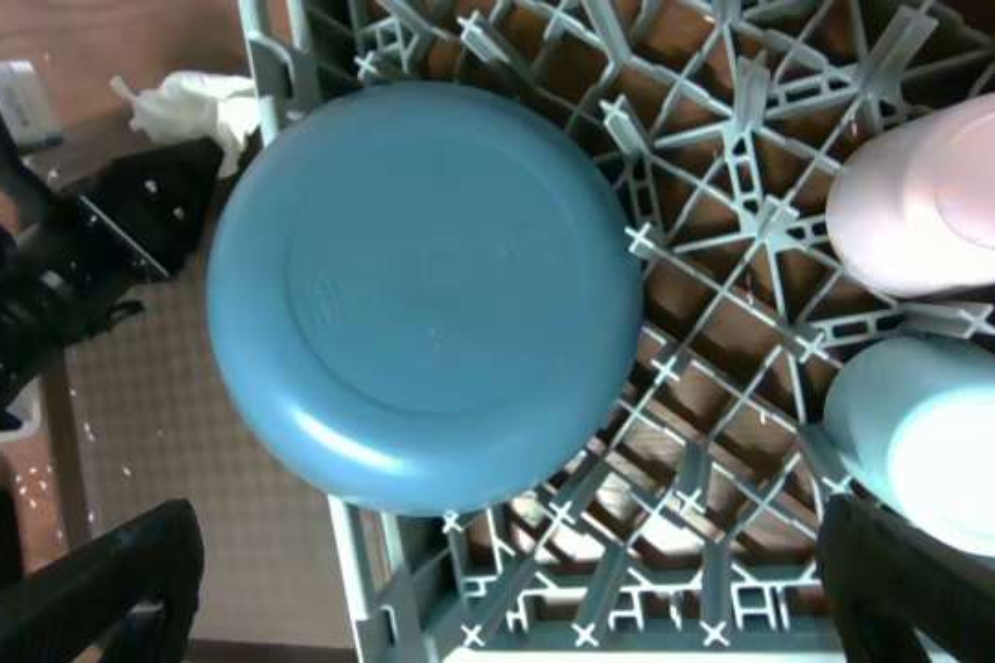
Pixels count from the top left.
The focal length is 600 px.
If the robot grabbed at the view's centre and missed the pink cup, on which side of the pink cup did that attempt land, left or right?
Left

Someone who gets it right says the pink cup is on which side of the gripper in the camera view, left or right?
Right

